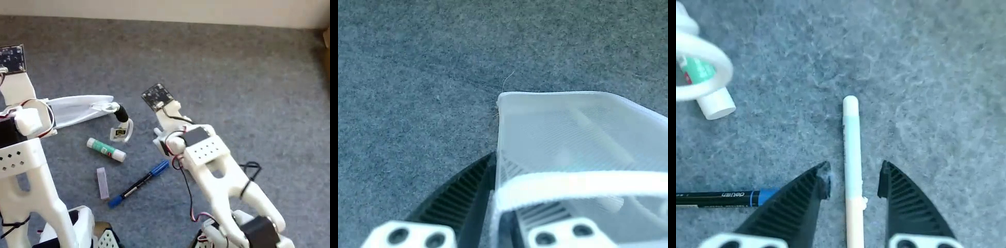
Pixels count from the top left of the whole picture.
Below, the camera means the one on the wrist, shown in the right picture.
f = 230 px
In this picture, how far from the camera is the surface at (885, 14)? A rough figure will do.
Approx. 18 cm
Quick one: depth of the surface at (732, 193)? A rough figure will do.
Approx. 16 cm
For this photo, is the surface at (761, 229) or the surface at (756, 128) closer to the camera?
The surface at (761, 229)
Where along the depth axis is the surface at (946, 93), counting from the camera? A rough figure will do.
Approx. 18 cm
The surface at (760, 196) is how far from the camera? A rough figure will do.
Approx. 16 cm
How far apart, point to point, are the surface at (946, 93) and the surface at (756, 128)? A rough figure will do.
Approx. 15 cm
